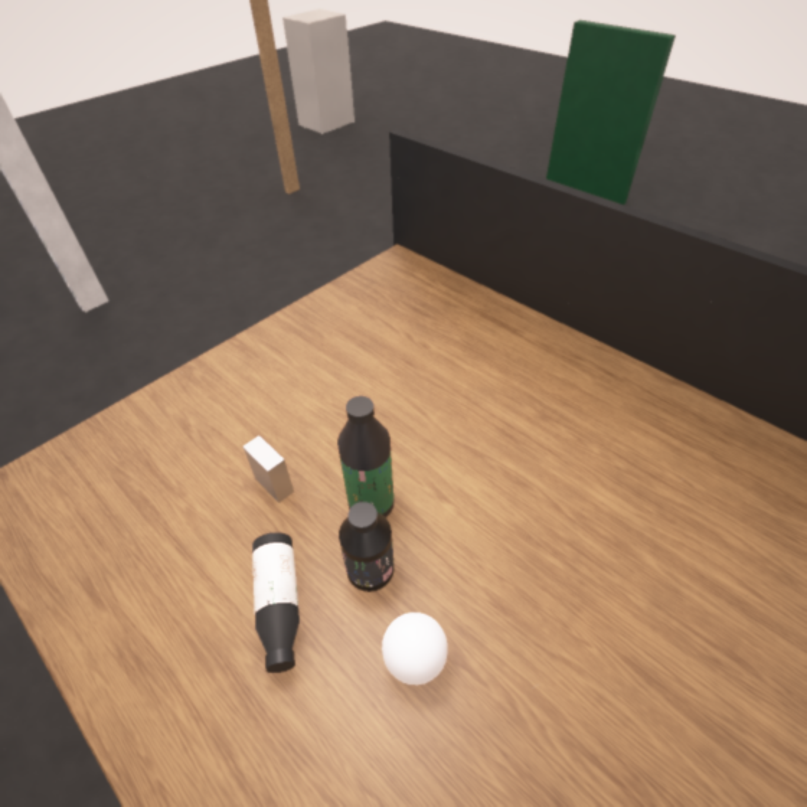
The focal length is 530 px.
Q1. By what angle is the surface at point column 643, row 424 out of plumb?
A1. approximately 90°

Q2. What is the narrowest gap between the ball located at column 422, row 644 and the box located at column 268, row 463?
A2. approximately 9.1in

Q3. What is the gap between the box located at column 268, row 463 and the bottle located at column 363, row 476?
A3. approximately 3.0in

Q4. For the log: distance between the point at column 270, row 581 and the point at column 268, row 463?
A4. approximately 5.7in

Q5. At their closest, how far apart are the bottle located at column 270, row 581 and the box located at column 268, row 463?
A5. approximately 2.8in

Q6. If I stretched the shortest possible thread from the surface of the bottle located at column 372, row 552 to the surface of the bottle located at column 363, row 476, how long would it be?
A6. approximately 1.3in

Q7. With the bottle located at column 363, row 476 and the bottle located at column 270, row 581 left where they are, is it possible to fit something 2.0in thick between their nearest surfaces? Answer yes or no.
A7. yes

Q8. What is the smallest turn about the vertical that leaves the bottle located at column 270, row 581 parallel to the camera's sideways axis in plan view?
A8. approximately 77°

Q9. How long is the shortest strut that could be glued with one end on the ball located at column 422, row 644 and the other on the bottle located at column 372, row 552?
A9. approximately 2.1in

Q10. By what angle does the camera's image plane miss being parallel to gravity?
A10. approximately 47°

